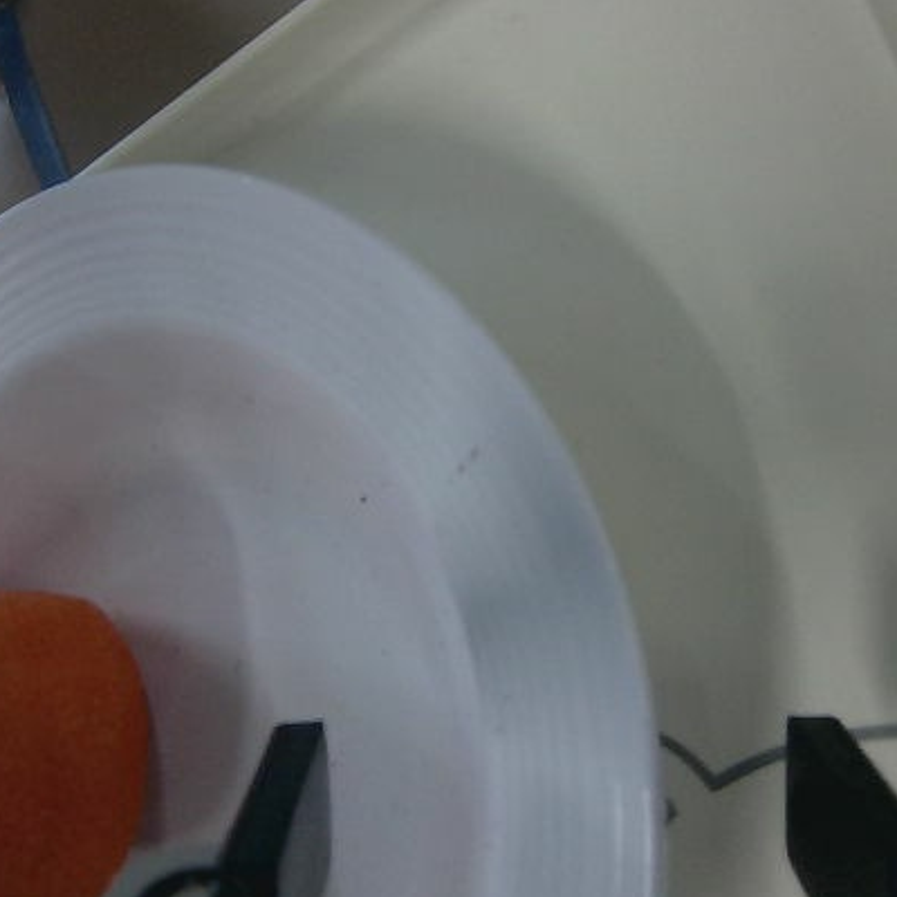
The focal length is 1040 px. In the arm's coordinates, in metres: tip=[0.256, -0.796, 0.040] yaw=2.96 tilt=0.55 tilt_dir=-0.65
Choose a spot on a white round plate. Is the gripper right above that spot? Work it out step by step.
White round plate: pixel (173, 400)
Going straight down, the gripper lands at: (583, 750)
Gap right in the picture ≈ -0.096 m
Gap up in the picture ≈ 0.066 m
Picture right, in the arm's axes = (cos(yaw), sin(yaw)) = (cos(2.96), sin(2.96)) = (-0.984, 0.181)
Picture up, in the arm's axes = (-sin(yaw), cos(yaw)) = (-0.181, -0.984)
Move = gap right × picture right + gap up × picture up = -0.096 × (-0.984, 0.181) + 0.066 × (-0.181, -0.984) = (0.083, -0.082) m
Target = tip + move = (0.256, -0.796) + (0.083, -0.082) = (0.339, -0.878) m
Length of the move = √(0.083² + (-0.082)²) = 0.117 m
Lined up (within 0.02 m)? 0.117 ≥ 0.02, so no
